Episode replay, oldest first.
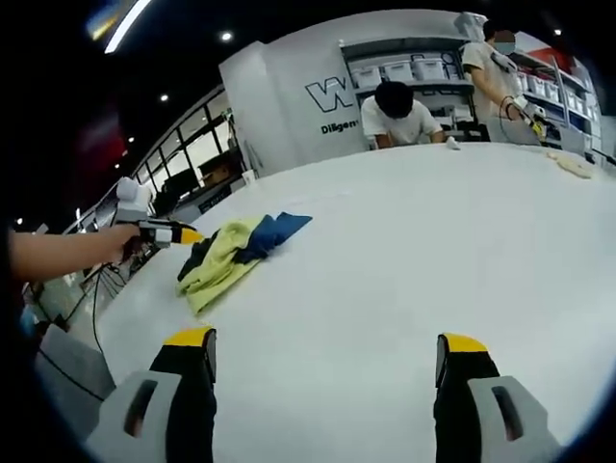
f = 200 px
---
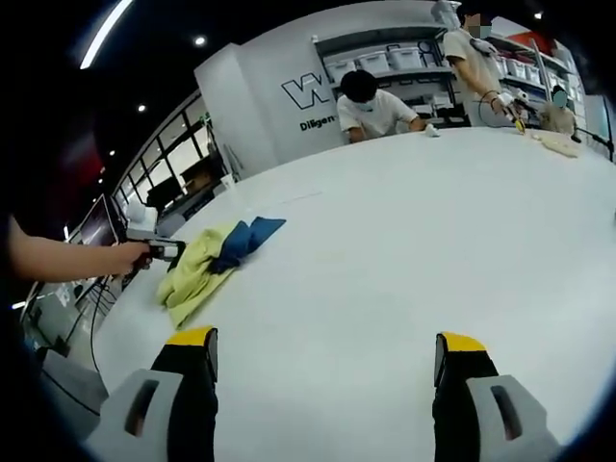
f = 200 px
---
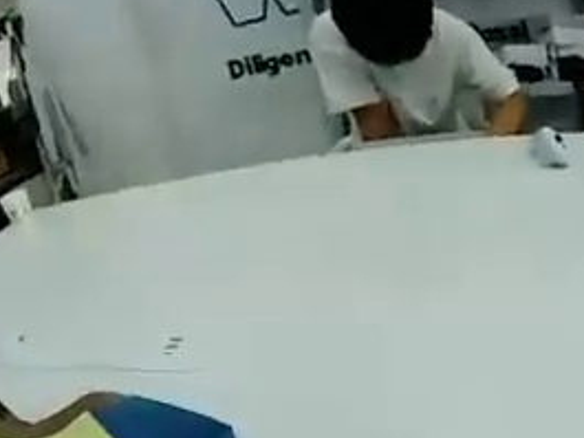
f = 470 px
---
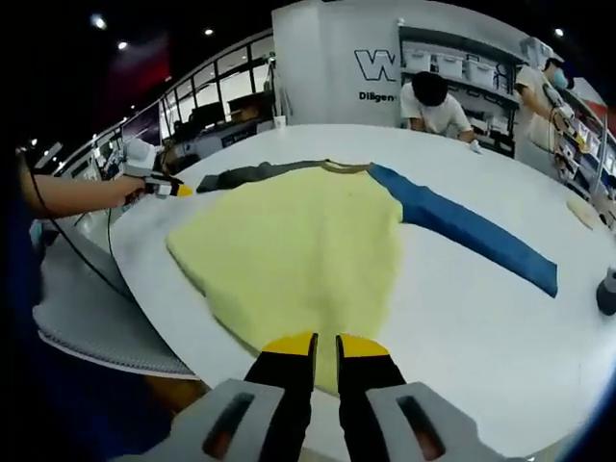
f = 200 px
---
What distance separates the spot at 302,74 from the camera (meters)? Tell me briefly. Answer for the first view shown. The spot at 302,74 sits about 2.04 meters away.
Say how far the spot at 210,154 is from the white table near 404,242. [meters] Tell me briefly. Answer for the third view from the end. approx 2.90 meters
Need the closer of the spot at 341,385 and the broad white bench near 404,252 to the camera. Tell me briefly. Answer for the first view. Going with the spot at 341,385.
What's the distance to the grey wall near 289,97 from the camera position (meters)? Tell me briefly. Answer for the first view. Looks like 2.24 meters.
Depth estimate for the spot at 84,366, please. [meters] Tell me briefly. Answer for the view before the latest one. Roughly 0.38 meters.
